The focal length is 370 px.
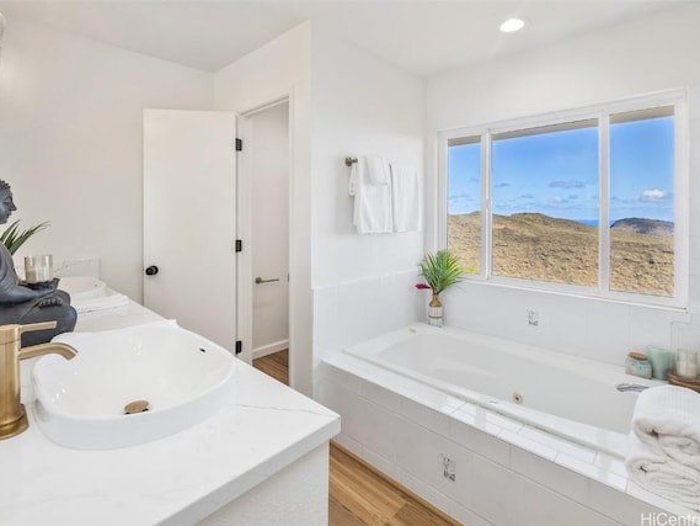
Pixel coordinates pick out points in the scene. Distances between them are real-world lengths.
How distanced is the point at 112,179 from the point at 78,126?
35 cm

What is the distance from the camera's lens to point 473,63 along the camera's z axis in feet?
8.85

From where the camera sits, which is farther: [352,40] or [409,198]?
[409,198]

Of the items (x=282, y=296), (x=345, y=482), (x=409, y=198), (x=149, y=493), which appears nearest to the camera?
(x=149, y=493)

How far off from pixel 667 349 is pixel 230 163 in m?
2.98

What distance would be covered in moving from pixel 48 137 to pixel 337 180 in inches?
68.9

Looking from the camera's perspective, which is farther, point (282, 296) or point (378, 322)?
point (282, 296)

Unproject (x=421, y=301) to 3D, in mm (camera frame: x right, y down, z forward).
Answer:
(597, 320, 3101)

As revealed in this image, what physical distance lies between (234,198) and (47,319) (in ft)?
5.77

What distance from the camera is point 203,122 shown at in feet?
8.70

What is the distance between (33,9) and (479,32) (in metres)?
2.52

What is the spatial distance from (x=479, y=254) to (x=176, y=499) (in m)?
2.66

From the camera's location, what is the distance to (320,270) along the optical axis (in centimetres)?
232

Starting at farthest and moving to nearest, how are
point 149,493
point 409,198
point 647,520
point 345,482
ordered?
1. point 409,198
2. point 345,482
3. point 647,520
4. point 149,493

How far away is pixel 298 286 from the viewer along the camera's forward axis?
234 cm

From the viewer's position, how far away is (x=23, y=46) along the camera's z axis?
6.91 ft

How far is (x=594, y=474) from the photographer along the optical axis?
130 cm

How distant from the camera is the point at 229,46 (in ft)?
8.08

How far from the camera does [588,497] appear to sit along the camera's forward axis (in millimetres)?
1299

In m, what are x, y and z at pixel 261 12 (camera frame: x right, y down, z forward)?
(-0.49, -1.39, 2.06)

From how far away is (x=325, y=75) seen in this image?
7.34 feet

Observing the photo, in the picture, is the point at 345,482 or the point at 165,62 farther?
the point at 165,62

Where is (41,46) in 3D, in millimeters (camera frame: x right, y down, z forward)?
(-1813, -1271, 2163)
